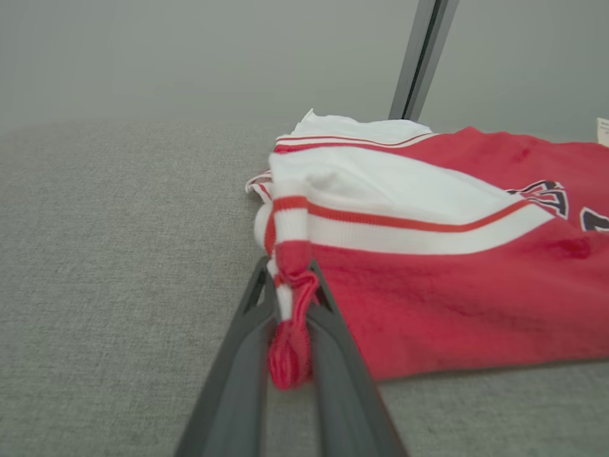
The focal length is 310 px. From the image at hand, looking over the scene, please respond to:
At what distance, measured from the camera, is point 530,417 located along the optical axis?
122 mm

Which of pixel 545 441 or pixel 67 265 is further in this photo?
pixel 67 265

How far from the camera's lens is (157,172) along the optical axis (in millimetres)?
233

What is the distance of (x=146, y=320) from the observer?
0.458 feet

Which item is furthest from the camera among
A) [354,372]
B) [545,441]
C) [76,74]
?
[76,74]

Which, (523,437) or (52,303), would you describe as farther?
(52,303)

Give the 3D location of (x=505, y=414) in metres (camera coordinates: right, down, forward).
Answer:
(0.083, 0.076, 0.123)

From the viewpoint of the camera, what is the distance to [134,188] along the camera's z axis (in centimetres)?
21.6

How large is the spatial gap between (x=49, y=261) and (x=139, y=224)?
5.1 cm

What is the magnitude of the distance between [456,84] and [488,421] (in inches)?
25.38

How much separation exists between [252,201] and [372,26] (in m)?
0.50

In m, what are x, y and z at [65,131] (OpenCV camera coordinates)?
(-0.236, -0.096, 0.296)

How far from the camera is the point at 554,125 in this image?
2.189 ft

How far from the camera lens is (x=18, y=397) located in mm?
113

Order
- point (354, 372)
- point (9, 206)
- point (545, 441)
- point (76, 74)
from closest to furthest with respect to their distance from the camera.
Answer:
point (354, 372)
point (545, 441)
point (9, 206)
point (76, 74)

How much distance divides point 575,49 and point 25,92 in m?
1.04

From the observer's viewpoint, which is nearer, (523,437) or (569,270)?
(523,437)

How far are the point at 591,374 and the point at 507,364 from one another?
0.04 m

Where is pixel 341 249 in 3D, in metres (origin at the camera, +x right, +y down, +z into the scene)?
(0.016, 0.009, 0.132)

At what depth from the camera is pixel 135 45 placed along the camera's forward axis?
54.2 centimetres

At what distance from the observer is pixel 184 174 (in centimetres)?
23.1

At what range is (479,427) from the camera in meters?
0.12

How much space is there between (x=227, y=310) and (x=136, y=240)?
0.08 metres
